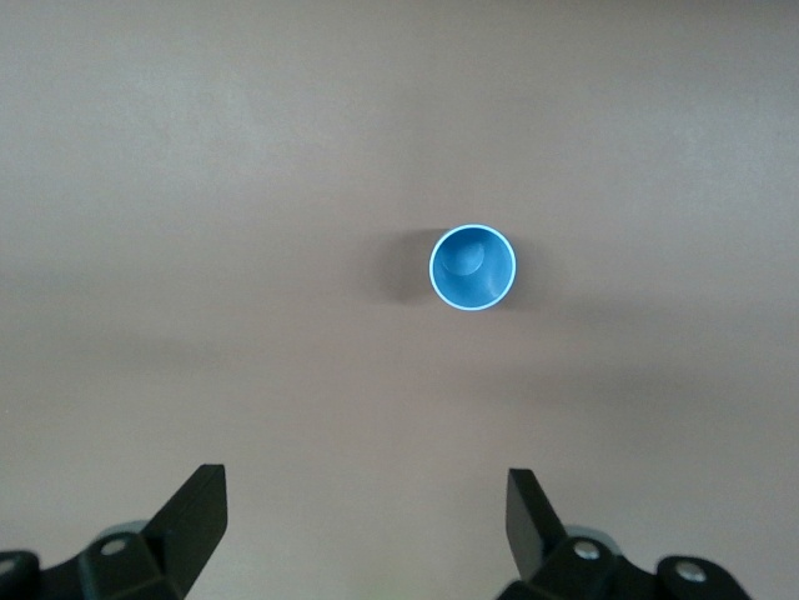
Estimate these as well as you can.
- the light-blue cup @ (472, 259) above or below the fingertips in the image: above
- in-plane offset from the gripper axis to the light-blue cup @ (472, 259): 0.092 meters to the right; 0.063 meters up
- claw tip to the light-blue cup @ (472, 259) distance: 0.399 meters
